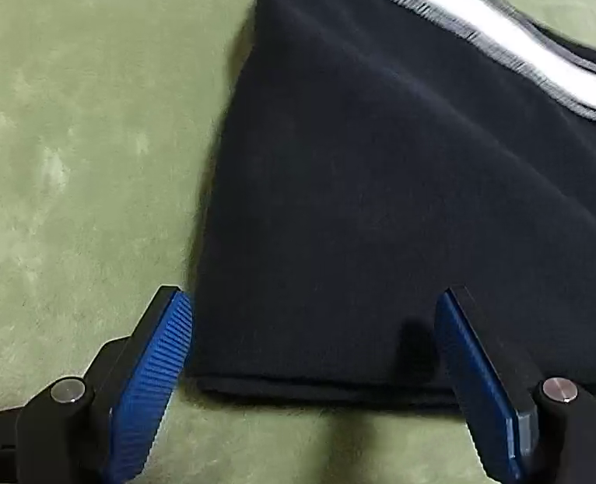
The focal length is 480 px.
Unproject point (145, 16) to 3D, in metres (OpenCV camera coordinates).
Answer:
(-0.075, -0.107, 0.205)

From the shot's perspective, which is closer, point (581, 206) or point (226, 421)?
point (226, 421)

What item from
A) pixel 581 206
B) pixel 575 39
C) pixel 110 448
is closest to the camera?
pixel 110 448

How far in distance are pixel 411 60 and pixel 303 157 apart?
0.265ft

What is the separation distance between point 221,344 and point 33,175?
9.5cm

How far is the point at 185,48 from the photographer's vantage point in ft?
0.66

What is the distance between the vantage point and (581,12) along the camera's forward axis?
0.35 metres

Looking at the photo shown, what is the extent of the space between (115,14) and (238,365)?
17.6 centimetres

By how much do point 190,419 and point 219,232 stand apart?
0.06 metres

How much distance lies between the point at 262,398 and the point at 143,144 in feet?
0.34

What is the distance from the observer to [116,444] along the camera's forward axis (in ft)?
0.23

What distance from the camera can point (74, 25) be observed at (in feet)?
0.63

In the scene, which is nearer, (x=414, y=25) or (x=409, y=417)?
(x=409, y=417)

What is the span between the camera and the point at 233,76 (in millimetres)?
201

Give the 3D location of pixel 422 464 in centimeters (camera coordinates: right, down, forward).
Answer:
(4.1, 7.7, 14.7)

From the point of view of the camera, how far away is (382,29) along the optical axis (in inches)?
7.66

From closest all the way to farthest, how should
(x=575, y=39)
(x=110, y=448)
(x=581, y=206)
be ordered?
(x=110, y=448), (x=581, y=206), (x=575, y=39)

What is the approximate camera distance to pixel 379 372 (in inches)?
5.27

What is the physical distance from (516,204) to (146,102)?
0.15 meters

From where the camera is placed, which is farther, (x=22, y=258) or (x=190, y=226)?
(x=190, y=226)

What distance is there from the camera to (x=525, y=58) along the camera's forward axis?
22.9 cm

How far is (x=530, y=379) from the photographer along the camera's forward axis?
0.08 meters

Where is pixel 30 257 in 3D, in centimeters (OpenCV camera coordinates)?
(-8.8, 0.8, 14.2)
